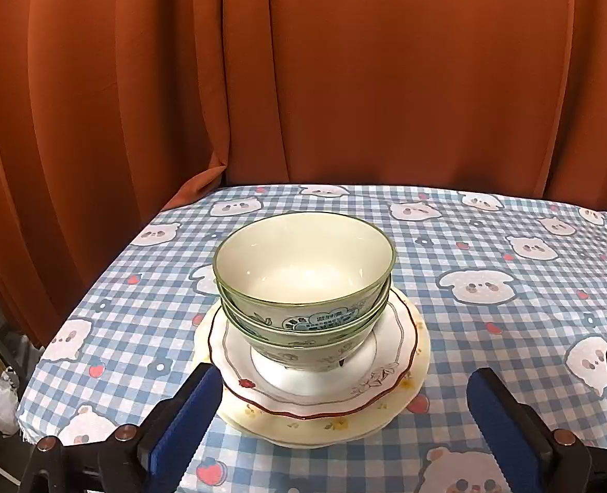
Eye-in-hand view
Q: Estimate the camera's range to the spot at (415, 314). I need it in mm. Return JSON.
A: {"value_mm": 281}
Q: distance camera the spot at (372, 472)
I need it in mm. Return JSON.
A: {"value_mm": 195}
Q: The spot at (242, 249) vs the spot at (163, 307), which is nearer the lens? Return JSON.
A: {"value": "spot at (242, 249)"}
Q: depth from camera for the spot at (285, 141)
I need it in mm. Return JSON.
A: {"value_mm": 629}
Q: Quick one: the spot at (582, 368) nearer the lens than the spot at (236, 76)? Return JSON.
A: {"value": true}
